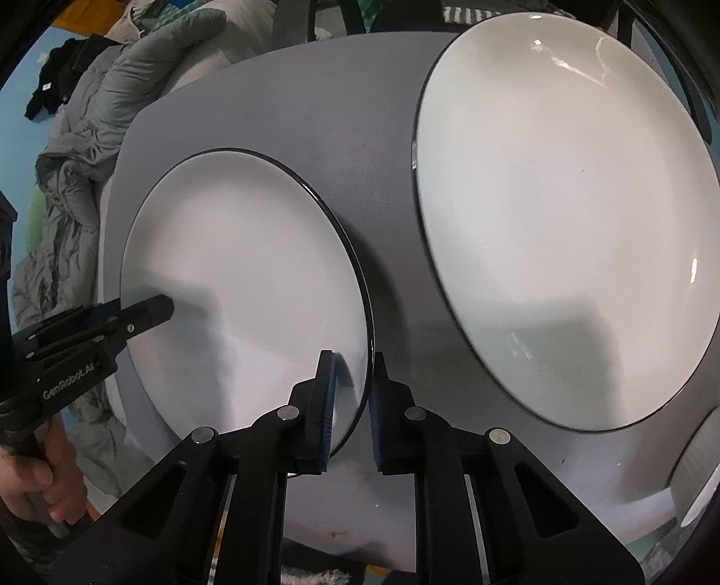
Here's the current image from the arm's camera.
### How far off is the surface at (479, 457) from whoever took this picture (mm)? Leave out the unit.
62

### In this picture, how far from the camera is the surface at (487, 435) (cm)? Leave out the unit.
6.6

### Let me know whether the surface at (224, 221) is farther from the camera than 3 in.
yes

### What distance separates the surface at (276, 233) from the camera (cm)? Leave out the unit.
12.1

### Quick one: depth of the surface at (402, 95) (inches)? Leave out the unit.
4.3

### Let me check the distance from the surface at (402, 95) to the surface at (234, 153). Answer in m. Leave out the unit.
0.085

